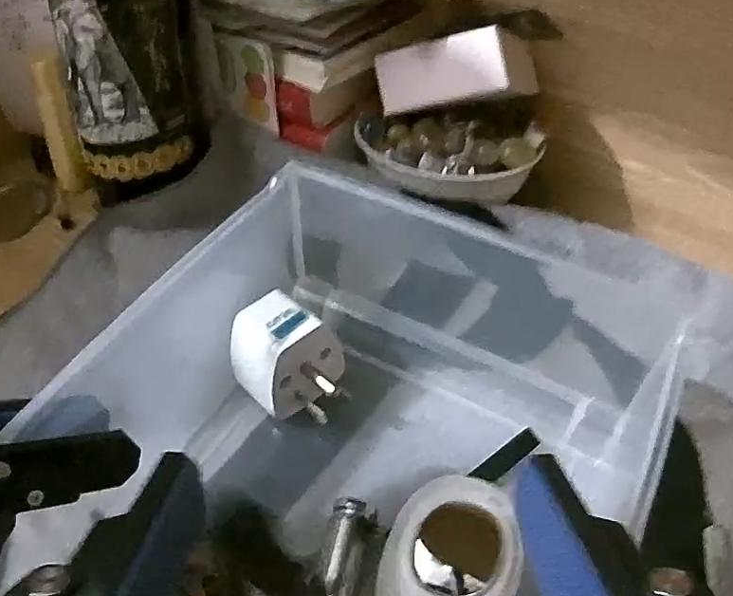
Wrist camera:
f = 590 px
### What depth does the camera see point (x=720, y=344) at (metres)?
0.256 metres.

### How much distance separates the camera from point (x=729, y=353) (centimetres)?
The depth is 25.1 centimetres.

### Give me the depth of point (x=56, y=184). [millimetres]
Point (x=56, y=184) sits about 373 millimetres away.

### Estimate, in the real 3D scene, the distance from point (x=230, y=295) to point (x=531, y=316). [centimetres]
Roughly 11.1 centimetres in a straight line.

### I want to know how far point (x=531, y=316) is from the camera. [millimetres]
Somewhere near 206 millimetres.

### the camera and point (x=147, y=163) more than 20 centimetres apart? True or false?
true

